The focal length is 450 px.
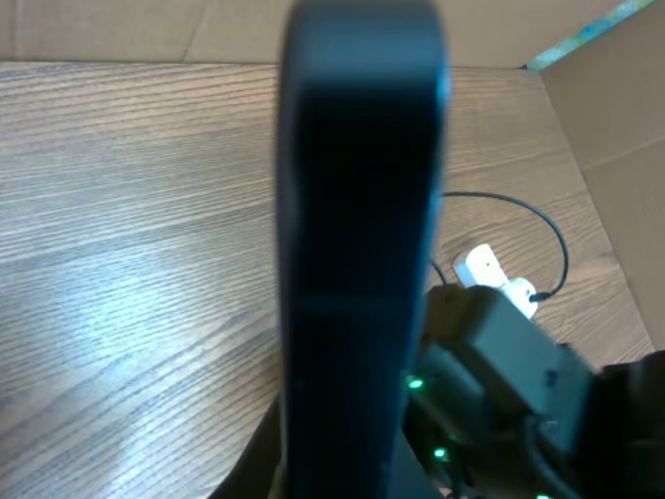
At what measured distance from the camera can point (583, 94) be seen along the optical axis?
2.766 feet

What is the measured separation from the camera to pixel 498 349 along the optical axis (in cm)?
19.6

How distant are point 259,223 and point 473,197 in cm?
34.9

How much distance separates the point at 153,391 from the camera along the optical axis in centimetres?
34.6

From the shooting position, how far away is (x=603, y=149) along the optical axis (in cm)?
83.8

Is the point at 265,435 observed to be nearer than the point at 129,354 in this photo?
Yes

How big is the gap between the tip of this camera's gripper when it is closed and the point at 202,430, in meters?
0.30

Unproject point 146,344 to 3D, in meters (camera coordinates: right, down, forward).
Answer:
(-0.149, 0.076, 0.352)

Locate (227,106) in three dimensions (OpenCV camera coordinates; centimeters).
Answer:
(-10.8, -14.7, 45.7)

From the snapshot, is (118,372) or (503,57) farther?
(503,57)

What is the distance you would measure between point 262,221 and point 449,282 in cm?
26.4

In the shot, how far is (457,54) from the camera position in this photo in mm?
682

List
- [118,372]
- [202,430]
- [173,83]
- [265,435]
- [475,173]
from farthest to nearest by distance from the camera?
1. [475,173]
2. [173,83]
3. [202,430]
4. [118,372]
5. [265,435]

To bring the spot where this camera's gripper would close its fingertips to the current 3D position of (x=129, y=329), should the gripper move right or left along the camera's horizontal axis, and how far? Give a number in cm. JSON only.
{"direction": "left", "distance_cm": 15.6}

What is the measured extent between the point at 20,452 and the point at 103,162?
0.737ft

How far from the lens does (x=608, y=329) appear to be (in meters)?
0.77

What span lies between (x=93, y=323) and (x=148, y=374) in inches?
2.29

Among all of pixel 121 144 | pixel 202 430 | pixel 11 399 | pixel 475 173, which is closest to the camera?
pixel 11 399

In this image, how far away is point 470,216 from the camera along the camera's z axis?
638 millimetres

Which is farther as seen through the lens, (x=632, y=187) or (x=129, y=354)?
(x=632, y=187)

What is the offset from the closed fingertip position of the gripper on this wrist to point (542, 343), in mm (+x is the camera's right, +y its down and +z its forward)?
(101, 9, 115)

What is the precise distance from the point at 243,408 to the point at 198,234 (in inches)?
6.18

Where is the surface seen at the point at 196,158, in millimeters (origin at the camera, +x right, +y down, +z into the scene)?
(-130, -86, 421)

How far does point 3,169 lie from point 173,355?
0.630 ft

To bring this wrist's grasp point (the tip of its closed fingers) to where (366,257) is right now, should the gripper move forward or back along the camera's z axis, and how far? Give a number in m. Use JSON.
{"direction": "back", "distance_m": 0.049}

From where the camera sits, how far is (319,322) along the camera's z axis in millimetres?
49

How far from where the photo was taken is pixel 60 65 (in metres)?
0.37
